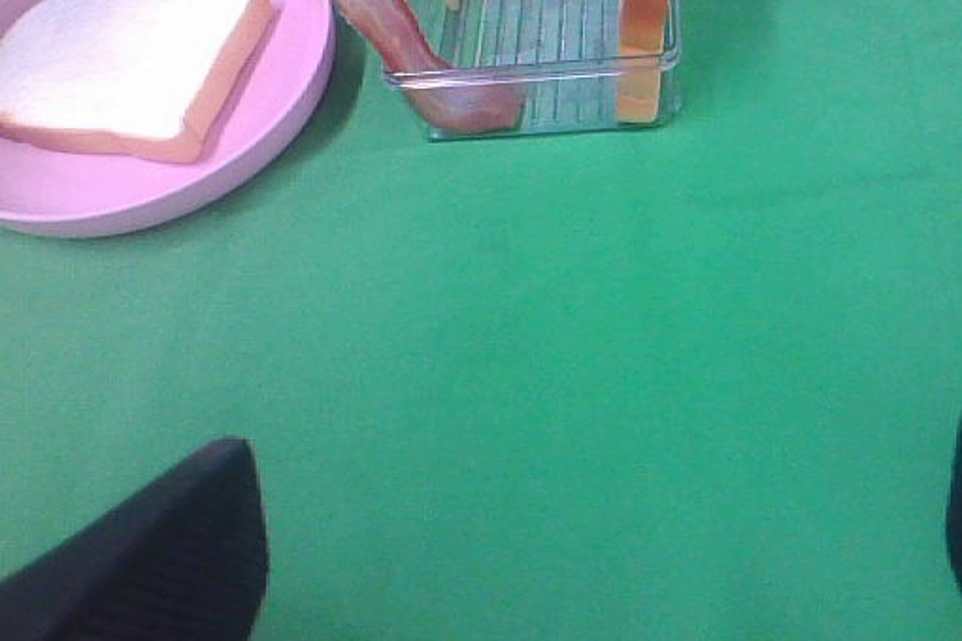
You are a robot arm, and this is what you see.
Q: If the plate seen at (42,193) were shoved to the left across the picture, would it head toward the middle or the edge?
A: the edge
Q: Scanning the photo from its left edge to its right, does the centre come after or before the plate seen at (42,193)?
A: after
